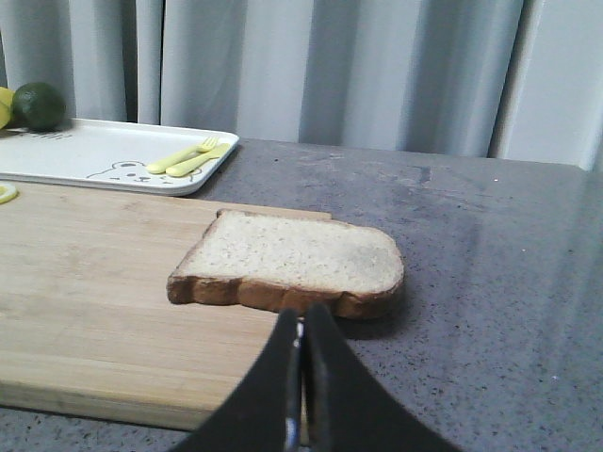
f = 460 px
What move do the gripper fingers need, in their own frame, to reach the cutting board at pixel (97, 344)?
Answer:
The move is 10.4 cm left, 7.1 cm down and 9.7 cm forward.
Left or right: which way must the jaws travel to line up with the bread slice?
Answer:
The bread slice? left.
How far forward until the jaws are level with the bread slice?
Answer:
Roughly 16.3 cm.
